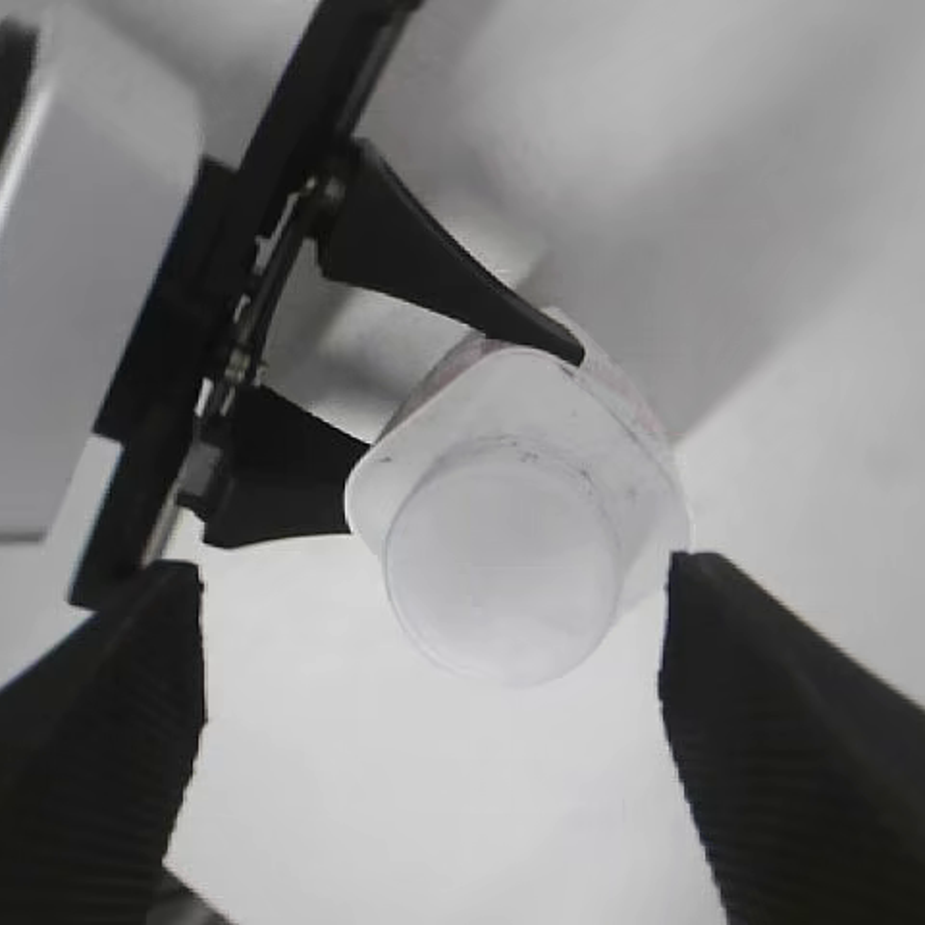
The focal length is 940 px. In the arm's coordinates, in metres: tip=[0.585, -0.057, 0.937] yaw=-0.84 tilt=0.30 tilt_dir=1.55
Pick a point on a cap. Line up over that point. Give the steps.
Cap: pixel (502, 559)
Spot straight below the gripper: (481, 527)
Offset right in the image ≈ 0.003 m
Offset up in the image ≈ -0.005 m
Image right, in the arm's axes = (cos(yaw), sin(yaw)) = (cos(-0.84), sin(-0.84)) = (0.667, -0.745)
Image up, in the arm's axes = (-sin(yaw), cos(yaw)) = (0.745, 0.667)
Move = offset right * image right + offset up * image up = 0.003 * (0.667, -0.745) + (-0.005) * (0.745, 0.667) = (-0.002, -0.006) m
New position = tip + move = (0.585, -0.057) + (-0.002, -0.006) = (0.583, -0.063) m
Distance to move = sqrt((-0.002)^2 + (-0.006)^2) = 0.006 m
Already lined up (within 0.02 m)? 0.006 < 0.02, so yes
